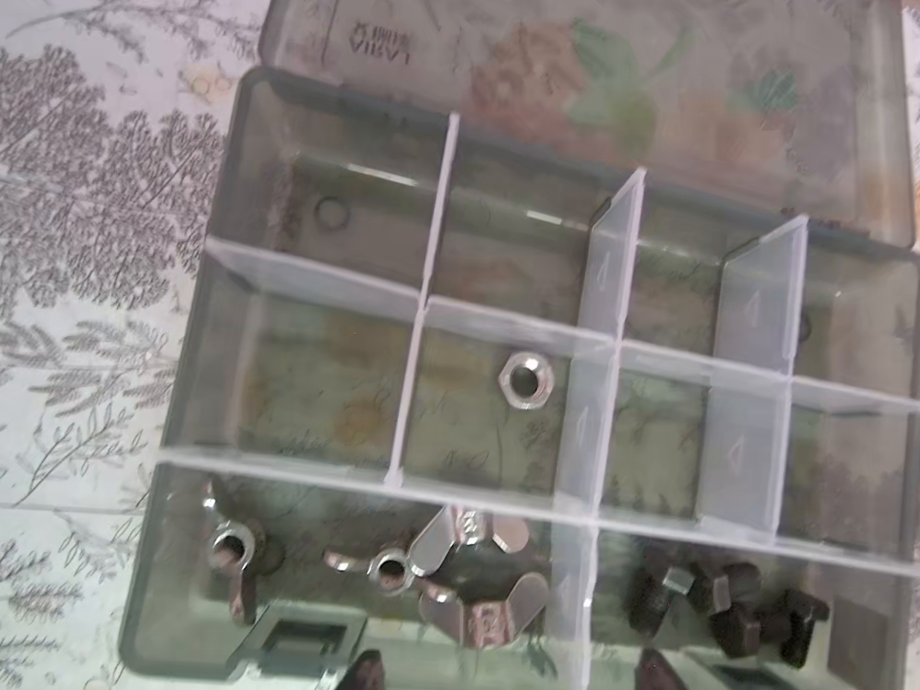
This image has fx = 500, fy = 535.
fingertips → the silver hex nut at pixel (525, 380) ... 6 in.
